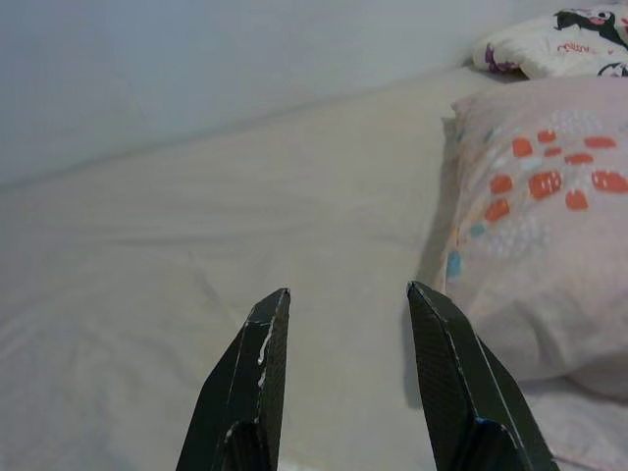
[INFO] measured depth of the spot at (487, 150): 54.9 centimetres
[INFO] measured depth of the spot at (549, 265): 36.5 centimetres
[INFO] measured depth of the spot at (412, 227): 59.8 centimetres
